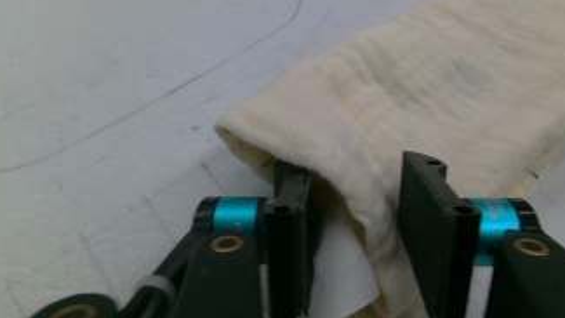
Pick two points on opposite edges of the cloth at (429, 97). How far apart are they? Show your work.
Physical size ~ 7.5 cm
Edge pixels: (354, 35), (534, 186)
Apparent size = sqrt((534 - 354)**2 + (186 - 35)**2) = 235 px
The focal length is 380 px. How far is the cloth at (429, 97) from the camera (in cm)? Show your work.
Depth = focal length * physical size / apparent size = 380 * 7.5 / 235 = 12.1 cm
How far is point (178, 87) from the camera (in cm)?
13.6
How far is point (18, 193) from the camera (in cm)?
11.3
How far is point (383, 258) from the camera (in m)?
0.087
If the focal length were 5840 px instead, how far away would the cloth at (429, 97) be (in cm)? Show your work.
Depth = focal length * physical size / apparent size = 5840 * 7.5 / 235 = 186.4 cm
